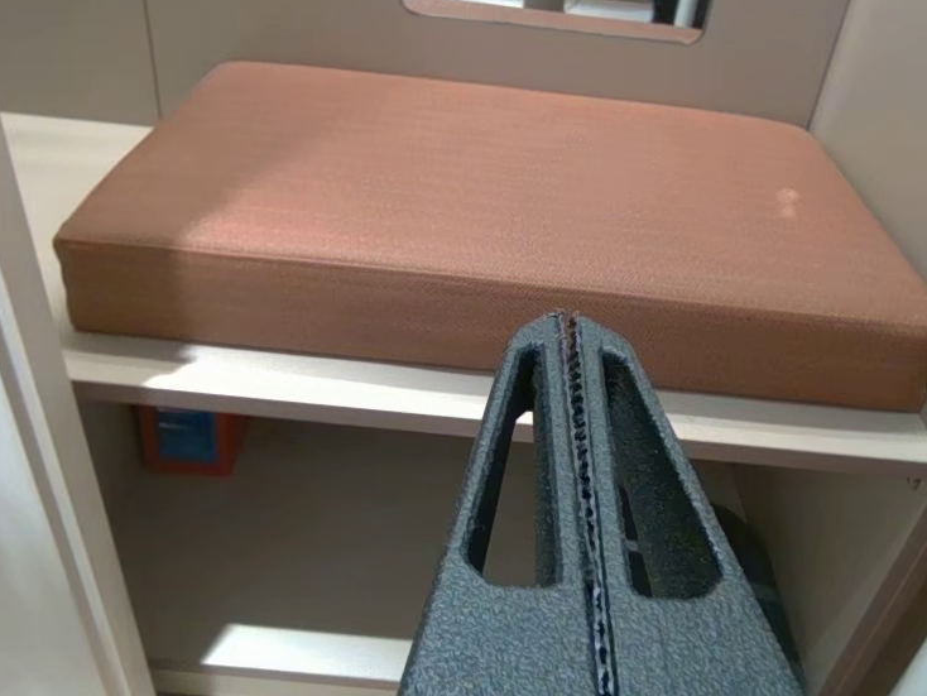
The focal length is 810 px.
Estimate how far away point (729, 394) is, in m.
0.642
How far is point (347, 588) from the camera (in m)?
0.897
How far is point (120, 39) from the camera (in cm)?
92.7
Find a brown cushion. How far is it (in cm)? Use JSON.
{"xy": [350, 214], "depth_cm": 63.6}
